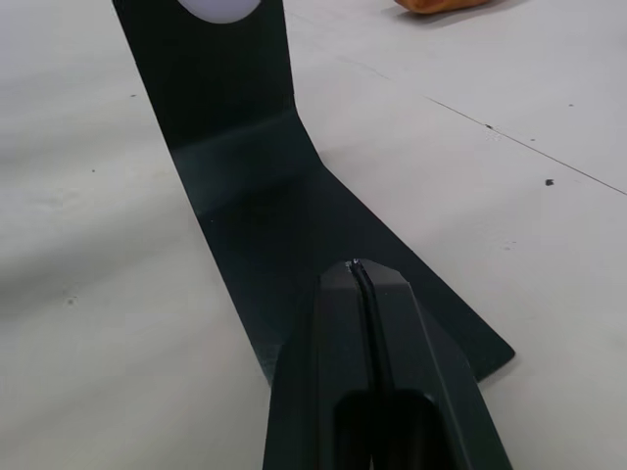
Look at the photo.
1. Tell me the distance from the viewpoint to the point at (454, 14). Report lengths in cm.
26.0 cm.
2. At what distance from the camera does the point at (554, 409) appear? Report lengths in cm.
8.1 cm.
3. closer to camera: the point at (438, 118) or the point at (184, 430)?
The point at (184, 430).
